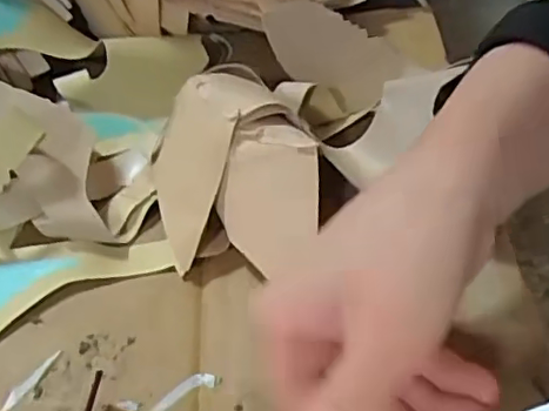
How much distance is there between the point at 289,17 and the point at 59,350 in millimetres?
197

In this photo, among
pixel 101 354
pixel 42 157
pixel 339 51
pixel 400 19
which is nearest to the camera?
pixel 101 354

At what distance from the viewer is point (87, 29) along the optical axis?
0.438m

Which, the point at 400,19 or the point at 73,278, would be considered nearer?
the point at 73,278

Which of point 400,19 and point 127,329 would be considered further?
point 400,19

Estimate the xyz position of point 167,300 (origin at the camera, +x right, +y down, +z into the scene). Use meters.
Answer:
(-0.049, 0.043, 0.304)

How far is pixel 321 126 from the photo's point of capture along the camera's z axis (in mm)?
371

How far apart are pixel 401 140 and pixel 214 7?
0.392 feet

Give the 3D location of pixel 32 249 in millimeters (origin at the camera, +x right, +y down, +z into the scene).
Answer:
(-113, 21, 314)

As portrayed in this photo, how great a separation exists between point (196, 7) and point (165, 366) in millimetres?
195

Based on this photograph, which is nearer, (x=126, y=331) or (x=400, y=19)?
(x=126, y=331)

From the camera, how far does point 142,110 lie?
0.396 m

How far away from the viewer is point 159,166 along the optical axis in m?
0.330

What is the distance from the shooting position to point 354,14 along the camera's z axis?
429 millimetres

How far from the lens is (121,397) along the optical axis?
27.1cm

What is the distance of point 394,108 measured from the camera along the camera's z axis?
1.123ft

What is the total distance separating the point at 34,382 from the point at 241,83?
16.4 centimetres

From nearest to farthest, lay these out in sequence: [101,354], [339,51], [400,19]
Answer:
[101,354] < [339,51] < [400,19]

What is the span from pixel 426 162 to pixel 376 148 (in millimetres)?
134

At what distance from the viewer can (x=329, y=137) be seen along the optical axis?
358 mm

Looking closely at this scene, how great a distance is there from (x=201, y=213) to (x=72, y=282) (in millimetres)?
67

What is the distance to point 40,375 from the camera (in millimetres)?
278

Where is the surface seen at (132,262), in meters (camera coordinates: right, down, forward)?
(-0.067, 0.027, 0.317)
